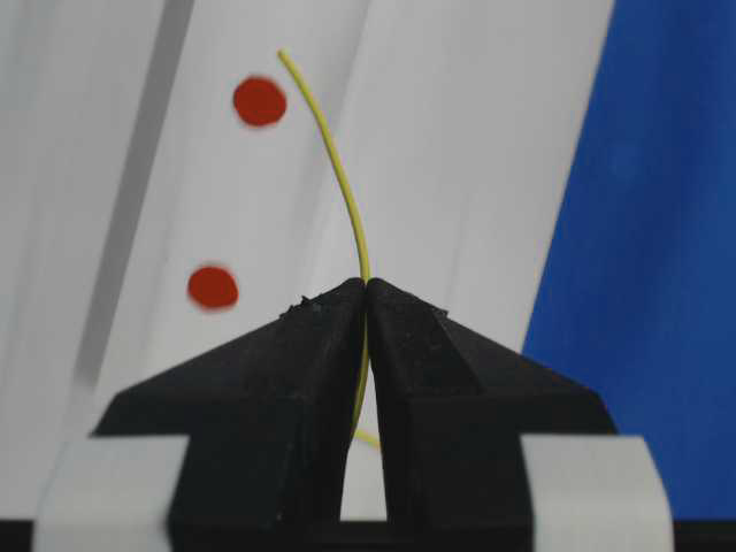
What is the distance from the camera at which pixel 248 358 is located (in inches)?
3.66

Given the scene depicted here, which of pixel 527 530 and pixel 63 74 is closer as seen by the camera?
pixel 527 530

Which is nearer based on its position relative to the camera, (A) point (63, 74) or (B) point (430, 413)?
(B) point (430, 413)

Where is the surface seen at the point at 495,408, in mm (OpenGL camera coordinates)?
(14, -14, -76)

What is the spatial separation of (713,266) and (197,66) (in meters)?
0.20

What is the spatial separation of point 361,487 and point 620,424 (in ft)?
0.34

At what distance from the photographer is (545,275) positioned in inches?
10.83

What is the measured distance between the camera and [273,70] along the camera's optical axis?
23.4 cm

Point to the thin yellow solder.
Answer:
(344, 184)

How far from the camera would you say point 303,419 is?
0.245 feet

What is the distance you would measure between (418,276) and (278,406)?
0.19 metres

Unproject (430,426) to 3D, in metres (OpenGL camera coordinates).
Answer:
(0.008, -0.016, -0.074)

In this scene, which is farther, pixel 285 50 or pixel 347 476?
pixel 347 476

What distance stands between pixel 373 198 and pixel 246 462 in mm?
201

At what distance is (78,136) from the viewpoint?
24.9 cm

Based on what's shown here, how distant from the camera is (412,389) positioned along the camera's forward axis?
0.09 meters

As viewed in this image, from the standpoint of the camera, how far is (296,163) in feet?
0.78

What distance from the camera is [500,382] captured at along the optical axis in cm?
8.4
